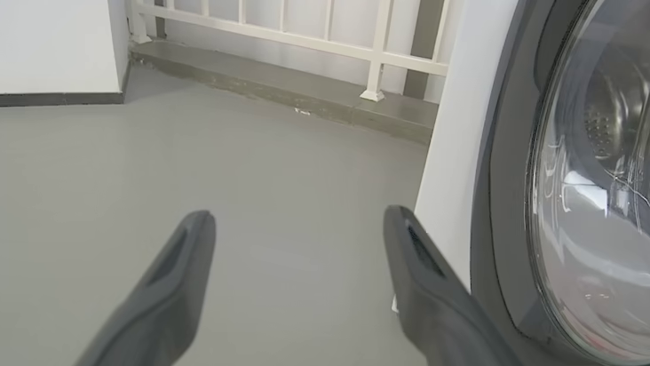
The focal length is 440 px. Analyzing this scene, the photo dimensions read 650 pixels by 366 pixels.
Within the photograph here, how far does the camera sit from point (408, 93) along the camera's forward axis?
4.160 ft

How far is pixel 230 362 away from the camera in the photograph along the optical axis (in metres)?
0.61

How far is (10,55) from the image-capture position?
1.19 metres

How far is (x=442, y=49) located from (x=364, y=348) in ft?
2.63

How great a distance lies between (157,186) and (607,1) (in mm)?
831

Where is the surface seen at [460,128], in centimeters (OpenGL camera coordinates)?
(16.6, 6.7, -54.1)

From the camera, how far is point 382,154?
115.2 cm

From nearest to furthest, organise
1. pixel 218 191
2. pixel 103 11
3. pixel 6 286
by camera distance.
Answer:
1. pixel 6 286
2. pixel 218 191
3. pixel 103 11

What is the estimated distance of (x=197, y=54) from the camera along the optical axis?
1.51 meters

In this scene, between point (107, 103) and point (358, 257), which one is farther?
point (107, 103)

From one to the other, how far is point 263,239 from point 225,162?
29.6 centimetres

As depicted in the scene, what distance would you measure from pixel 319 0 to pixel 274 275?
0.87 m

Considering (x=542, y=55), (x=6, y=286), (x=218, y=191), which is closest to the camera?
(x=542, y=55)

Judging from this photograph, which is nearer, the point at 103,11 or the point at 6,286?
the point at 6,286

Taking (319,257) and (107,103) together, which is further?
(107,103)

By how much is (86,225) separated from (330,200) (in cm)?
47.7

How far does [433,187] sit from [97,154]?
2.599 feet

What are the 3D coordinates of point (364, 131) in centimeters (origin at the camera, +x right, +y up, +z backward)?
(11.2, 14.7, -126.1)

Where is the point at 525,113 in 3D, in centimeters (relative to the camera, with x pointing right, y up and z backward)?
(21.9, 7.7, -48.3)

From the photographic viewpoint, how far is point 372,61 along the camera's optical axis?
123.8cm

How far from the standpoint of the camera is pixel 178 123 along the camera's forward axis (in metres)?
1.19

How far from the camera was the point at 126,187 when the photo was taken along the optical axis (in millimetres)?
906

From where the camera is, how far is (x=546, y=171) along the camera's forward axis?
19.81 inches
